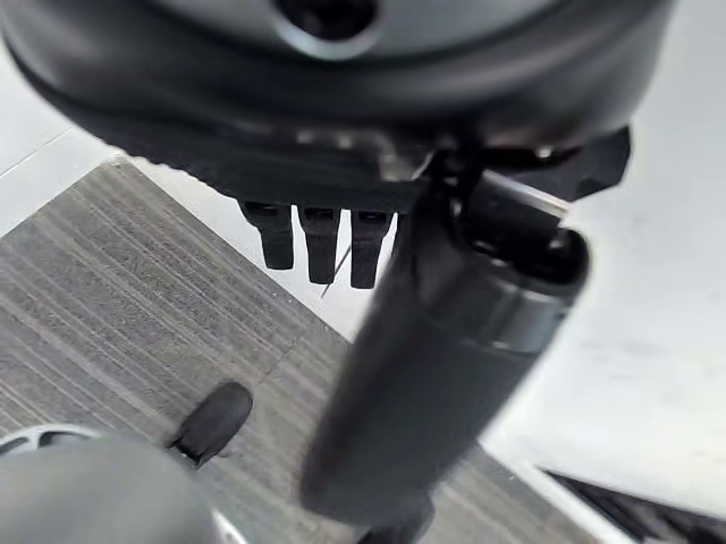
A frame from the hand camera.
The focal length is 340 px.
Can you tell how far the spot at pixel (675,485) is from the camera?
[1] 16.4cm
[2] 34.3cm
2
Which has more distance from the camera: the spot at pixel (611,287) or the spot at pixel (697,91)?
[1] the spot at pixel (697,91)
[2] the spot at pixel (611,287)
2
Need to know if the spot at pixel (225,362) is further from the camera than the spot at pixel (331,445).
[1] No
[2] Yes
2
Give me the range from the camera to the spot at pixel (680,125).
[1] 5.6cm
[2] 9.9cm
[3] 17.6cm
2
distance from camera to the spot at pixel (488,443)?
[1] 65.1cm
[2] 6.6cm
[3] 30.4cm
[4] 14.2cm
1
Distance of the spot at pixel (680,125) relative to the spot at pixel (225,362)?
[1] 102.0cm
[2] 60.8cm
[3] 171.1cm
2
